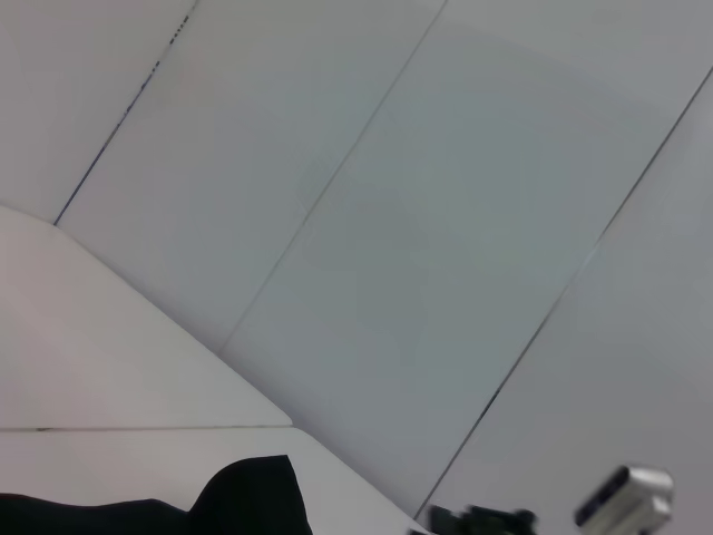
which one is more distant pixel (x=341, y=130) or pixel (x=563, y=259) pixel (x=341, y=130)
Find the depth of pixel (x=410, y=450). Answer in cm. 91.8
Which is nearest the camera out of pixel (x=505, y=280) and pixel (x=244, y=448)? pixel (x=244, y=448)
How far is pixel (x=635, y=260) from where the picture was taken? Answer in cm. 87.3
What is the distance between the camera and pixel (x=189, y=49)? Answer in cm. 114.9
